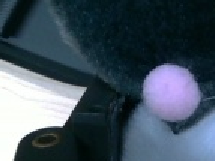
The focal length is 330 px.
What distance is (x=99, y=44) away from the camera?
7.6 cm

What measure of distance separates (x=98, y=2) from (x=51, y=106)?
22.3 centimetres

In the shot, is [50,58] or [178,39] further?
[50,58]

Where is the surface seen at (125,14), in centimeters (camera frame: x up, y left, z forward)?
(1.4, -0.4, 7.1)

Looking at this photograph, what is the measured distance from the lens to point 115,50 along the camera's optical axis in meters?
0.075

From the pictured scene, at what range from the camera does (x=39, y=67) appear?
281 millimetres

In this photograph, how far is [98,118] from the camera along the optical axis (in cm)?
7.7

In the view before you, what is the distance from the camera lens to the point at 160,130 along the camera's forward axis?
0.248ft

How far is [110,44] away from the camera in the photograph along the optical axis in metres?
0.075

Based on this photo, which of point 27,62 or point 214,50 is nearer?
point 214,50

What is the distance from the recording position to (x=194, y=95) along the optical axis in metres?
0.070

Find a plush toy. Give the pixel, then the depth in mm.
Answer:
(202,42), 69 mm

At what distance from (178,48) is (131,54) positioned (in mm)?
11

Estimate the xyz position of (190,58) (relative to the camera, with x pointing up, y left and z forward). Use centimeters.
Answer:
(0.5, -1.8, 7.1)

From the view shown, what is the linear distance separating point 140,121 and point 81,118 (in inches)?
0.54

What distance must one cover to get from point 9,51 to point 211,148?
244 millimetres

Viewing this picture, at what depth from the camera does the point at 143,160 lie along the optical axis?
7.8 cm
